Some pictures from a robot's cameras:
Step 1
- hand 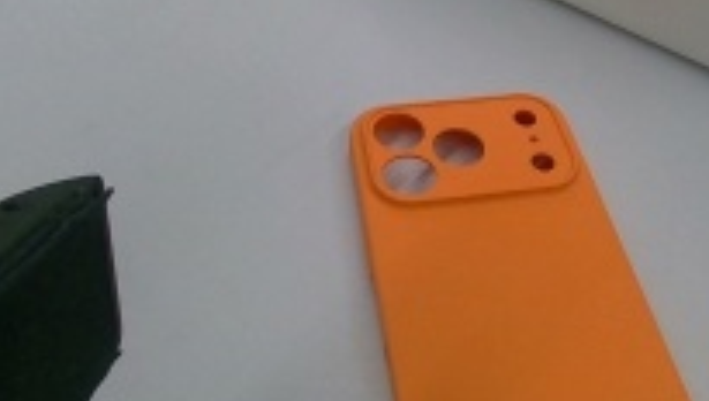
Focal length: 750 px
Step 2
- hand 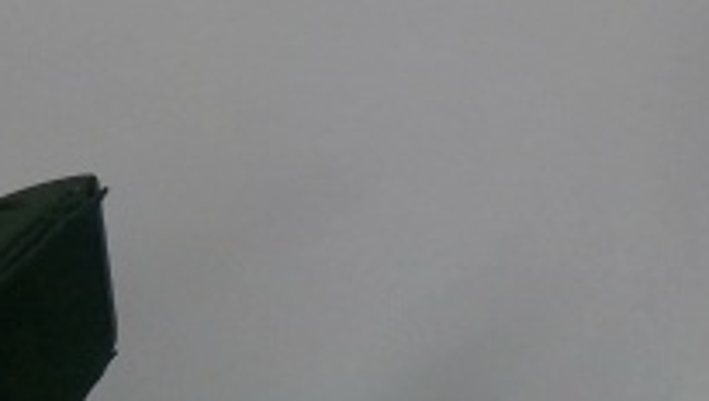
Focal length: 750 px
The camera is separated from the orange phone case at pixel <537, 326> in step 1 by 20.2 centimetres.
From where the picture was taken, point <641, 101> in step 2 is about 24.6 centimetres away.
